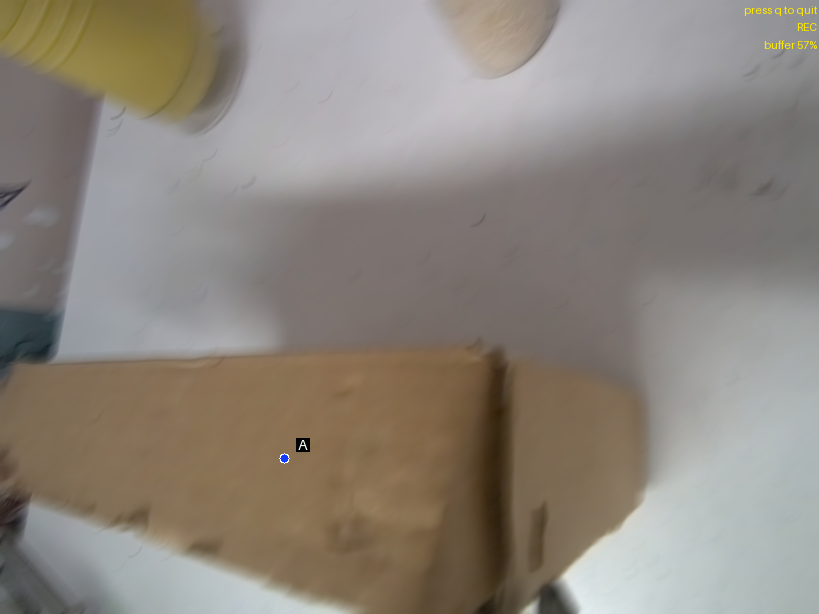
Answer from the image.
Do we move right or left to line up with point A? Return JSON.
{"result": "left"}

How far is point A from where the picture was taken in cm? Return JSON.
{"result_cm": 10.4}

